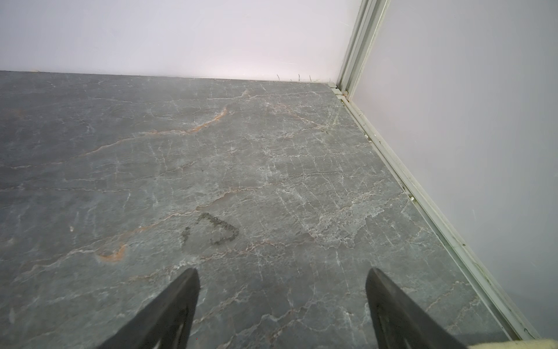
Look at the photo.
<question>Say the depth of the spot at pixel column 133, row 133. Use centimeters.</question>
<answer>Approximately 25.1 cm.</answer>
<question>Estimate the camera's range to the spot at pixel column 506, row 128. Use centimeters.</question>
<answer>Approximately 21.8 cm.</answer>
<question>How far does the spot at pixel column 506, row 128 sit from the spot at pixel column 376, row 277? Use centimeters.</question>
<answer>Approximately 26.1 cm.</answer>
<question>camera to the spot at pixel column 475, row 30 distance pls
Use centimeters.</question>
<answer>Approximately 23.8 cm.</answer>
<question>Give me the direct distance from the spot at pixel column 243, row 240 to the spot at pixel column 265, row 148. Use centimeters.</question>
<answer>Approximately 12.4 cm.</answer>
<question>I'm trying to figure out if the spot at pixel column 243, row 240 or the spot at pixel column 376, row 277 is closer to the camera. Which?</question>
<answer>The spot at pixel column 376, row 277.</answer>
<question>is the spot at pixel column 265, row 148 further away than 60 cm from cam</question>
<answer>No.</answer>
